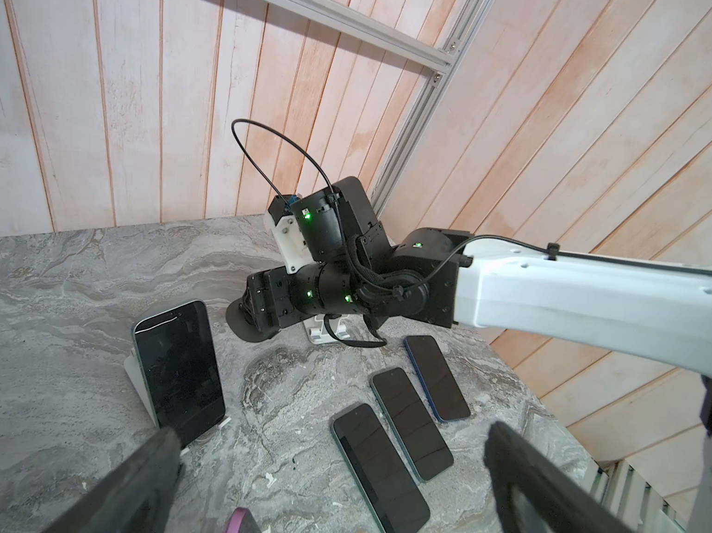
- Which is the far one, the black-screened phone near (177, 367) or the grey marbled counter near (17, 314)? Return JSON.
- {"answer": "grey marbled counter"}
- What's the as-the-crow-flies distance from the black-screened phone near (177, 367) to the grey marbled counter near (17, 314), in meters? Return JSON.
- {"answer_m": 0.236}
